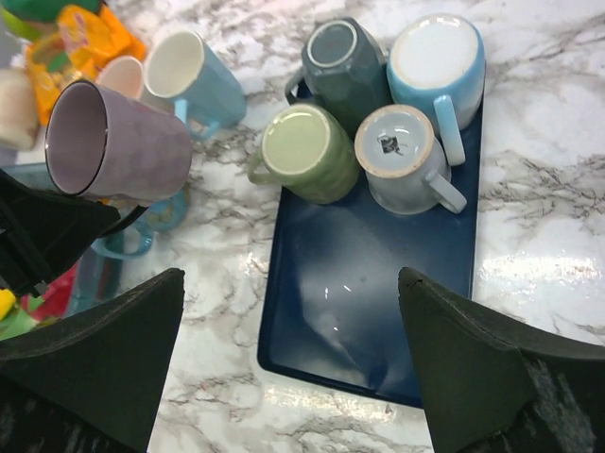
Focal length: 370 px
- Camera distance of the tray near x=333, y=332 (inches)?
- Depth: 15.6 in.
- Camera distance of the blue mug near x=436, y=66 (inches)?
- Depth: 12.5 in.
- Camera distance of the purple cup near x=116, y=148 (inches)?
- Depth: 10.7 in.
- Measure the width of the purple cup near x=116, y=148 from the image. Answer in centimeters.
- I'd put it at 8.3 cm.
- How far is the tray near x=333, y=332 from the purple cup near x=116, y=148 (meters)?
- Best guess: 0.270 m.
